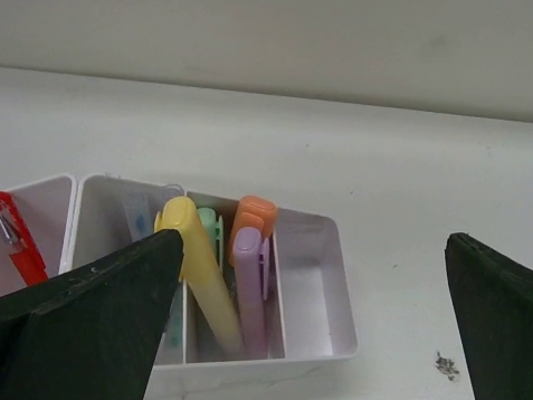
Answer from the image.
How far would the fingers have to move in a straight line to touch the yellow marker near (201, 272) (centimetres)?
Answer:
8.3
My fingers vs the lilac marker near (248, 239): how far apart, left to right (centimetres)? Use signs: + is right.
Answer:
-3.7
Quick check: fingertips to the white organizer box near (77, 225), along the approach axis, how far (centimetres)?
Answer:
3.2
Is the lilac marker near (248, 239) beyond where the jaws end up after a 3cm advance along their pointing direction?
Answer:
yes
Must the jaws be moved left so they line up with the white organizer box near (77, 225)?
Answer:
yes
